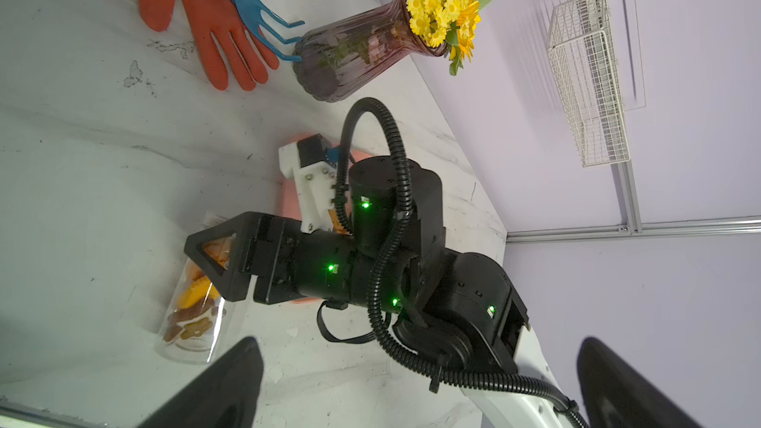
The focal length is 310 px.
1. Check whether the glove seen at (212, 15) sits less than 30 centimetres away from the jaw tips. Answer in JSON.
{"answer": false}
